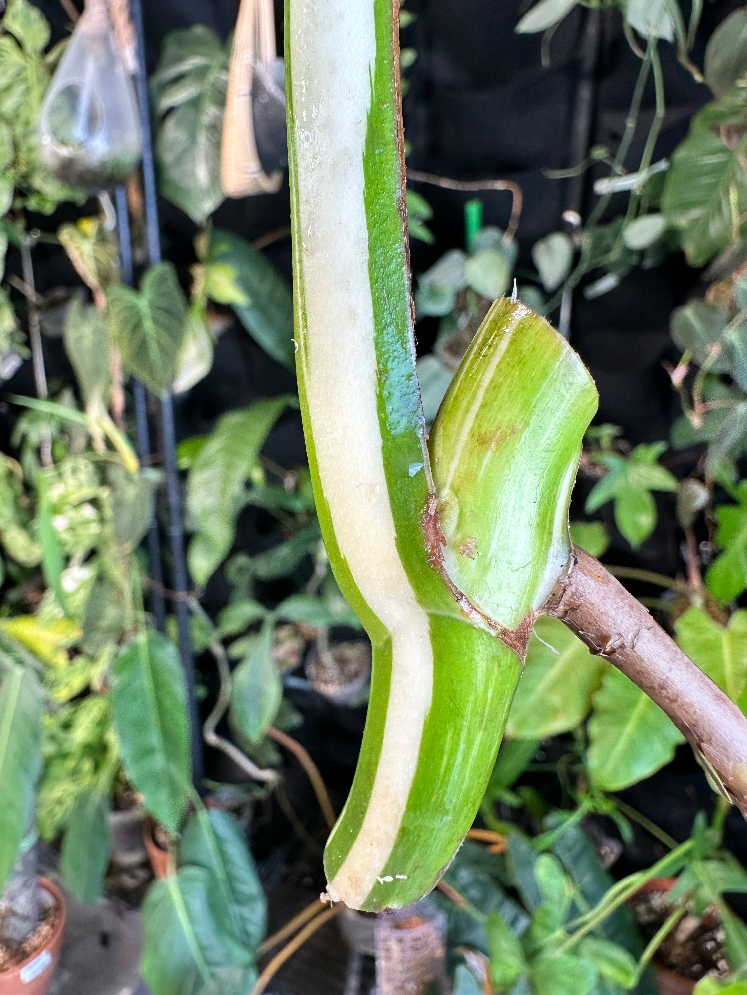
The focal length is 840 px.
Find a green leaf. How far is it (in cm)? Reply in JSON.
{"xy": [152, 724], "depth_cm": 65.4}
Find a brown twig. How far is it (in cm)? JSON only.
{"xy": [475, 189], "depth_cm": 67.0}
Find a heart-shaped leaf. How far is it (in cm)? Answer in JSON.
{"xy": [149, 326], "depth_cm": 62.9}
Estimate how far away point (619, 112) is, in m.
0.613
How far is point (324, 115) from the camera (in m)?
0.202
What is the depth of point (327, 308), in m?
0.206
